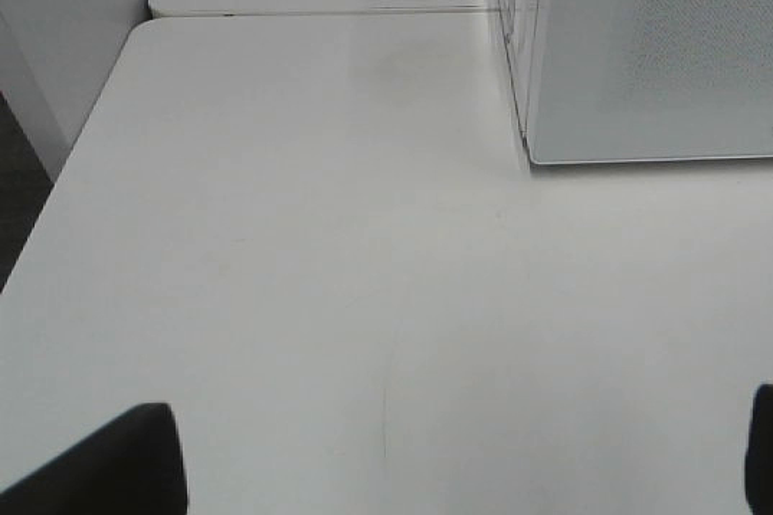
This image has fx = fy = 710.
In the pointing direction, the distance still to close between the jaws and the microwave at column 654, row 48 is 15 in.
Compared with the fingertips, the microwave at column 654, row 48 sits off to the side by 5 in to the right.
